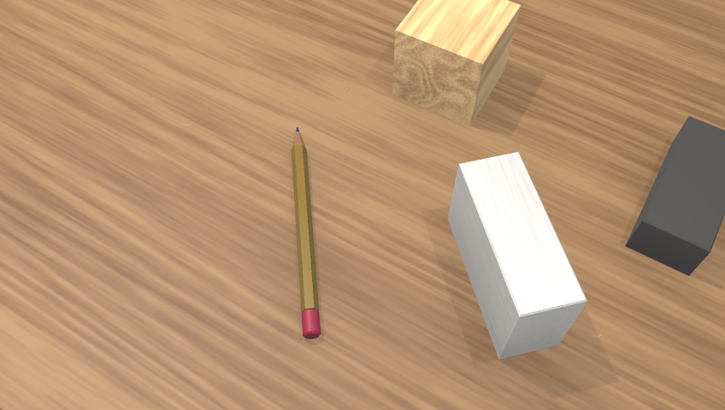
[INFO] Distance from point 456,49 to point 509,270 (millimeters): 145
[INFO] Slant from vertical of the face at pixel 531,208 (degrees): 90
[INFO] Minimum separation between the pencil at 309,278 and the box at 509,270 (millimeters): 79
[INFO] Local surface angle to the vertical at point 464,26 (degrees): 90
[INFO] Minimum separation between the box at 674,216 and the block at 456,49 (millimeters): 115
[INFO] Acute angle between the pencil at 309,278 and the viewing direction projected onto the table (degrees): 6
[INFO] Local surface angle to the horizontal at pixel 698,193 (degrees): 0
